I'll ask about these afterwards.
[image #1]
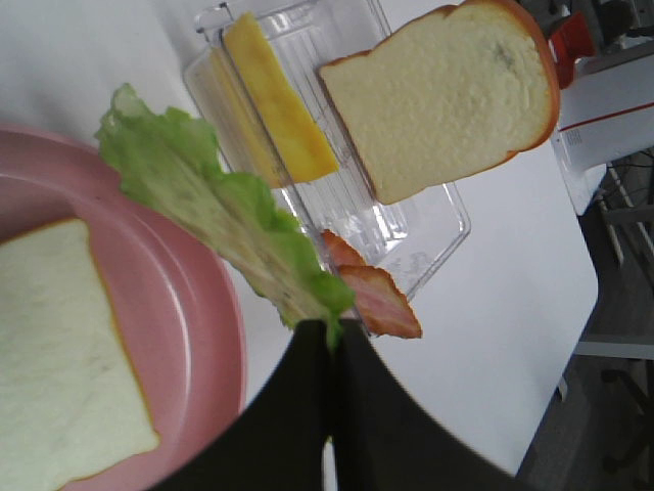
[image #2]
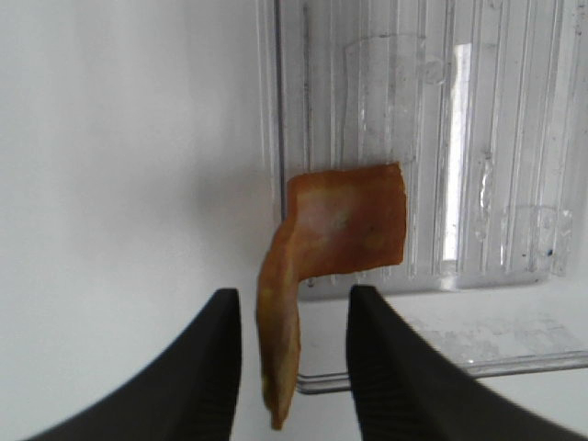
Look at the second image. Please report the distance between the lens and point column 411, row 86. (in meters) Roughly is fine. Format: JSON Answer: {"value_m": 0.18}
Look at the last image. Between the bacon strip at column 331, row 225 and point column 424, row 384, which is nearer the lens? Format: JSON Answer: {"value": "point column 424, row 384"}
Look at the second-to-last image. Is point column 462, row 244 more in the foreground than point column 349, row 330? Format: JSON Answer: {"value": false}
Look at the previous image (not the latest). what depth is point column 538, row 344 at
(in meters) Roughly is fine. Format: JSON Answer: {"value_m": 0.52}
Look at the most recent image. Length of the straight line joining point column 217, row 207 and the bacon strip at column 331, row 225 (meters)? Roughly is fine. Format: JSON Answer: {"value_m": 0.05}
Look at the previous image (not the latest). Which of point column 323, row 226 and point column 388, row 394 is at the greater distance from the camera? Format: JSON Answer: {"value": "point column 323, row 226"}
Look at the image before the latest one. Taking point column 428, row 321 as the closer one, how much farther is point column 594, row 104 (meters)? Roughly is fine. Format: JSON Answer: {"value_m": 1.31}
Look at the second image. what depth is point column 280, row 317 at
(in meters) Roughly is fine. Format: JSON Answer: {"value_m": 0.10}
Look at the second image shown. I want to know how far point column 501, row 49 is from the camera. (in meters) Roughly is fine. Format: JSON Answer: {"value_m": 0.18}
